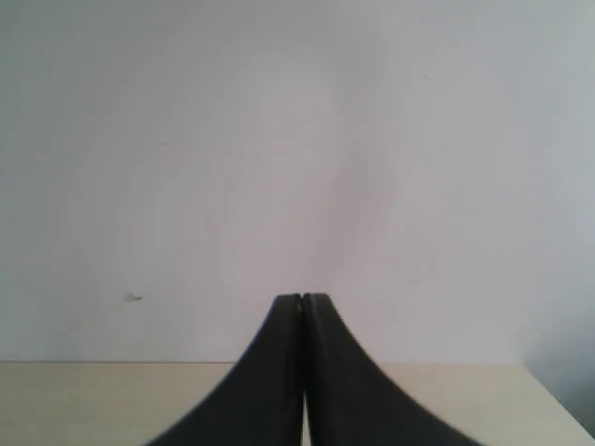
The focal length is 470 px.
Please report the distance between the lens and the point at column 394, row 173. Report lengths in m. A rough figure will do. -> Looks like 0.72 m.
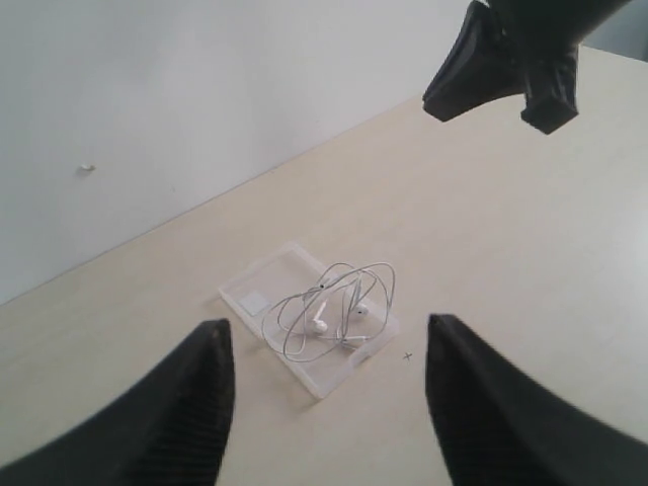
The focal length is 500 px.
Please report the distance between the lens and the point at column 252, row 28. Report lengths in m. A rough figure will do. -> Looks like 0.64 m.
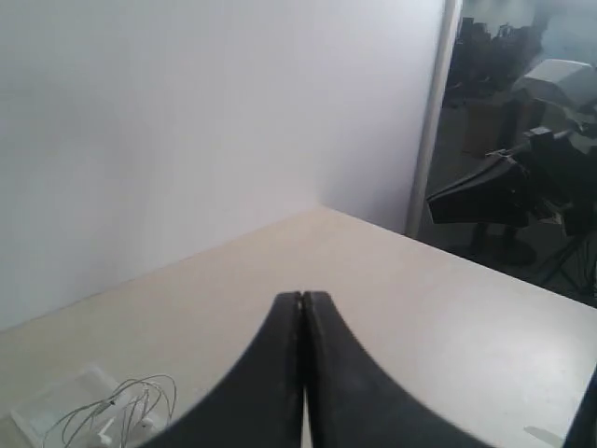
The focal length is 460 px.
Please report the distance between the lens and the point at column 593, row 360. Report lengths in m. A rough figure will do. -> Looks like 0.73 m.
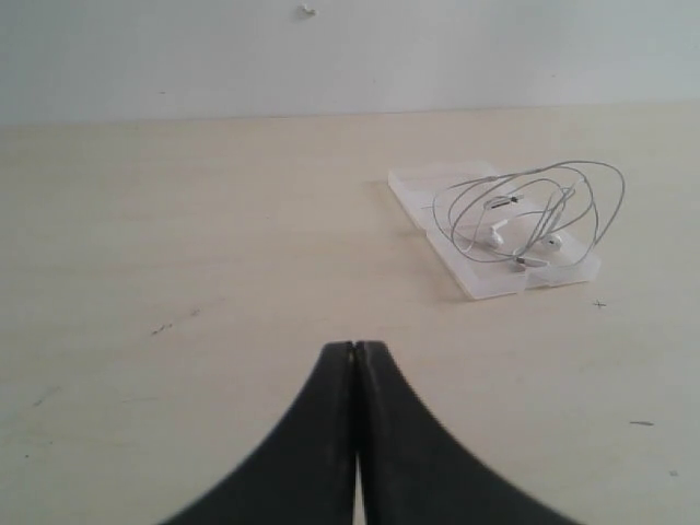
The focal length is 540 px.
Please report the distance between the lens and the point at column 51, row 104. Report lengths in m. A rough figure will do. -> Looks like 0.60 m.
